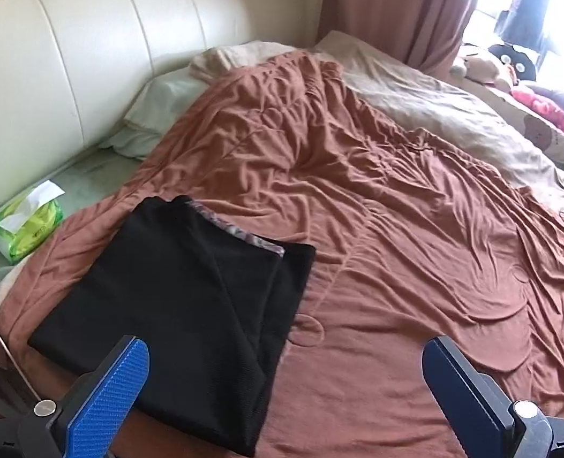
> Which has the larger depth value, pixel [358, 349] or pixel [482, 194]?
Pixel [482, 194].
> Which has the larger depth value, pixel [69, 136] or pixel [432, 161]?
Pixel [432, 161].
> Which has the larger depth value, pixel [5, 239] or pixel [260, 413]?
Pixel [5, 239].
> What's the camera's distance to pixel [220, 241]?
About 0.483 meters.
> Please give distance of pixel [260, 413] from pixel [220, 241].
About 0.261 meters.
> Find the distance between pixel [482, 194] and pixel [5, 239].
About 1.072 meters.
